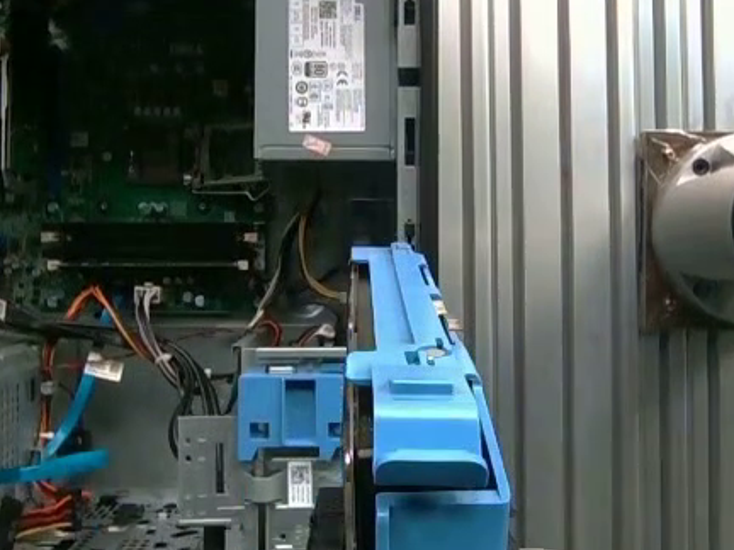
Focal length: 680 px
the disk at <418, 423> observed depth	10.5 cm.
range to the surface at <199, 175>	50.8 cm.
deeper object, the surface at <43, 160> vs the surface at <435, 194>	The surface at <43, 160>.
